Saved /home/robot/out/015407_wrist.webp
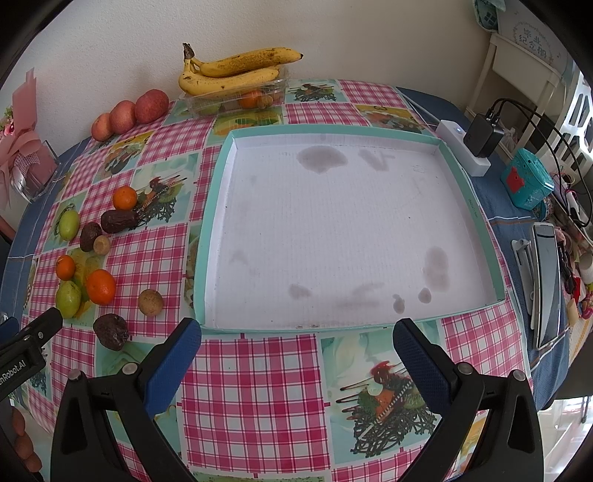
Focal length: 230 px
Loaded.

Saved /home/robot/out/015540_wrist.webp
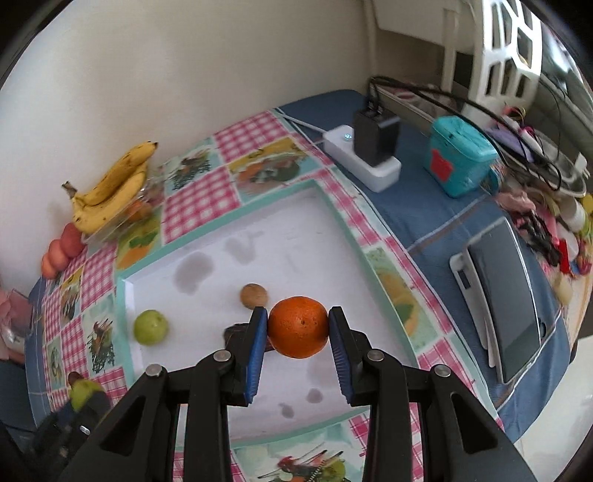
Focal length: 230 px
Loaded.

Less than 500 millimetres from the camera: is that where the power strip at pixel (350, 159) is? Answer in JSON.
{"result": true}

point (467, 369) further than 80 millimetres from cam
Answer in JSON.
{"result": true}

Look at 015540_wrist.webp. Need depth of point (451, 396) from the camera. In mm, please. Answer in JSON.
{"result_mm": 51}

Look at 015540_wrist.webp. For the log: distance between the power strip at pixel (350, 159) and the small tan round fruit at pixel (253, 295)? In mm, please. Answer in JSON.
{"result_mm": 205}

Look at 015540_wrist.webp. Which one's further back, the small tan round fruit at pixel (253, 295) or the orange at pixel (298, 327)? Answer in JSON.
{"result": "small tan round fruit"}

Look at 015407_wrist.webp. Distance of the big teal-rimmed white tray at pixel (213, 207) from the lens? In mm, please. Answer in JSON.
{"result_mm": 204}

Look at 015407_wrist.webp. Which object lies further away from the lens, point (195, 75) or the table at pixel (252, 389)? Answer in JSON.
{"result": "point (195, 75)"}

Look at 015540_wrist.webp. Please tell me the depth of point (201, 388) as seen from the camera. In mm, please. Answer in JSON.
{"result_mm": 58}

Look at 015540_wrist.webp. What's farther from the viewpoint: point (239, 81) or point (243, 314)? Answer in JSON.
{"result": "point (239, 81)"}

